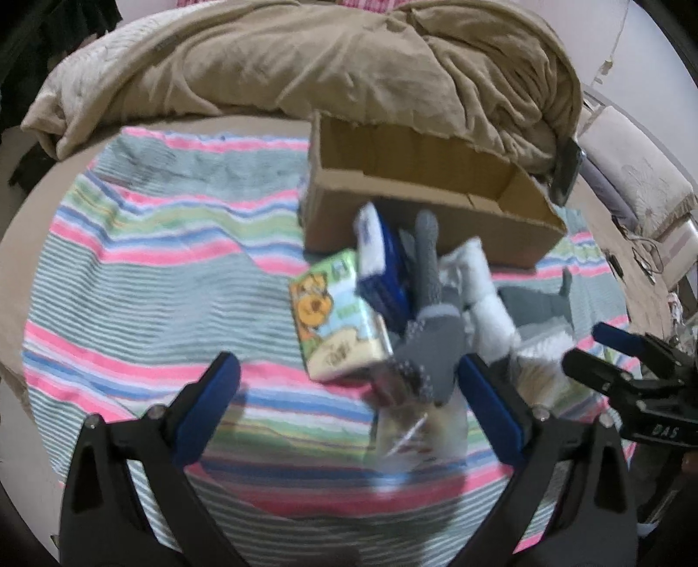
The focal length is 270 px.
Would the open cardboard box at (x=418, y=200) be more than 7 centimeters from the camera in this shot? yes
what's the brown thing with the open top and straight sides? it's an empty-looking cardboard box.
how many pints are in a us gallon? eight pints
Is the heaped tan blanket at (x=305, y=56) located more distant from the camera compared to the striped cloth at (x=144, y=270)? yes
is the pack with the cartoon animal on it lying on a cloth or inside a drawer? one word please cloth
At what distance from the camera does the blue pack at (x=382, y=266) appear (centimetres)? 12.8 centimeters
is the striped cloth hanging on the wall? no, the striped cloth is spread out flat under the items.
